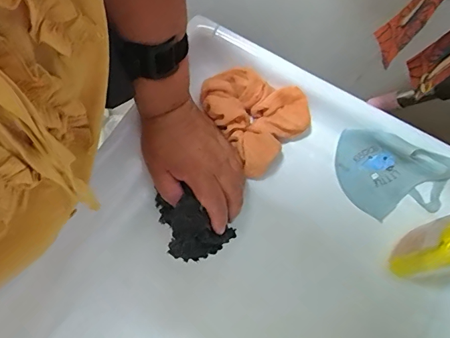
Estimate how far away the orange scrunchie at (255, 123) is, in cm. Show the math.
Endpoints: (207, 78), (267, 172)
Physical span ≈ 12.6 cm
Span in the image = sqrt((267 - 207)^2 + (172 - 78)^2) = 112 px
Focal length ≈ 420 px
Depth = focal length * physical span / span in the image = 420 * 12.6 / 112 = 47.2 cm
